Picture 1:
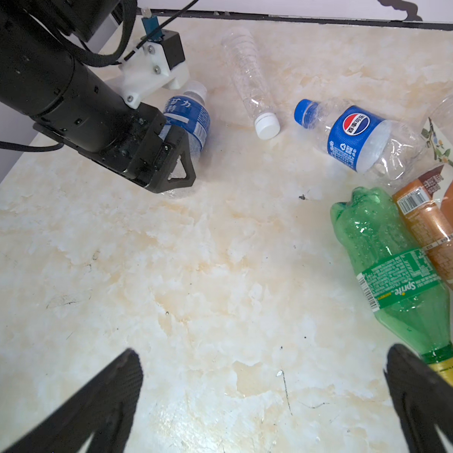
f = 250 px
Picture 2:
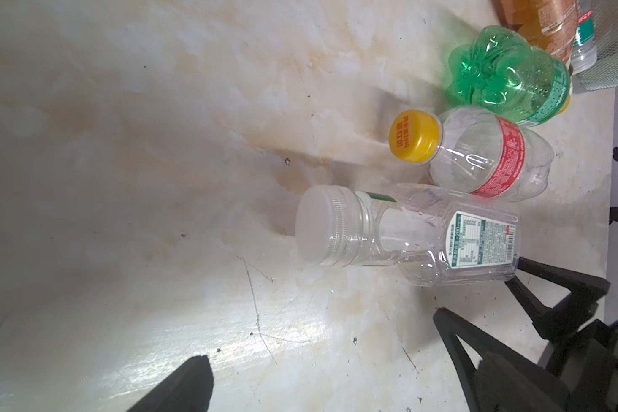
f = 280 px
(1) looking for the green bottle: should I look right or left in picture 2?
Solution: right
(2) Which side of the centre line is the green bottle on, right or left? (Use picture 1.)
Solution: right
